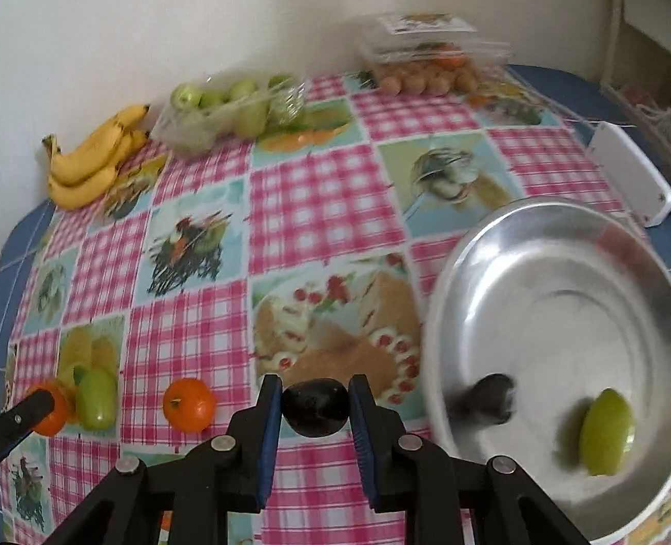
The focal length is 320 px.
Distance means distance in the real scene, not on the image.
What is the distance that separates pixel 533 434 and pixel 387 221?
182 millimetres

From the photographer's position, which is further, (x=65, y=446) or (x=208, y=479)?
(x=65, y=446)

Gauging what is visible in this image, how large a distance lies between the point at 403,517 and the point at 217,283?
0.695ft

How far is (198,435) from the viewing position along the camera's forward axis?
17.6cm

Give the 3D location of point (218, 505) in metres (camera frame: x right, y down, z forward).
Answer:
(-0.024, 0.049, 0.050)

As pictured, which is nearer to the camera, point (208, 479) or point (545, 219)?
point (208, 479)

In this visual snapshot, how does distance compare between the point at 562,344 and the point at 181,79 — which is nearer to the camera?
the point at 562,344

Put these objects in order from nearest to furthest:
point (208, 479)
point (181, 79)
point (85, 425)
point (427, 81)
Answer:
point (208, 479), point (85, 425), point (427, 81), point (181, 79)

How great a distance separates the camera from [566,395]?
0.150 m

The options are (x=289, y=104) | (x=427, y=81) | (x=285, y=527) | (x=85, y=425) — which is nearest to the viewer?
(x=285, y=527)

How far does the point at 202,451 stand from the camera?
6.6cm

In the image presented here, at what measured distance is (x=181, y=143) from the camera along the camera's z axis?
0.983ft

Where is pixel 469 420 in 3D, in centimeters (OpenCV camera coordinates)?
(7.8, 8.1, 15.2)

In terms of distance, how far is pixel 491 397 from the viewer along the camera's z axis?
14.4 centimetres

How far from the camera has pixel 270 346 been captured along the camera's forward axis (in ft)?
0.663

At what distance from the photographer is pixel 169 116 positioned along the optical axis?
1.027 feet

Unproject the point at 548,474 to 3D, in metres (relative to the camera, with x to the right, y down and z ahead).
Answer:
(0.132, 0.115, 0.127)

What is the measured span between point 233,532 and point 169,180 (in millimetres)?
356

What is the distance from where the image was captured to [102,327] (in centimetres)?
23.7

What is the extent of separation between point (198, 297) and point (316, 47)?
36.9 cm

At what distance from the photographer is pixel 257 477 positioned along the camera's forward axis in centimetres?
6.3

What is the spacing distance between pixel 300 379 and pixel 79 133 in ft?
1.744

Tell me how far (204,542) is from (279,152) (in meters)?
0.318
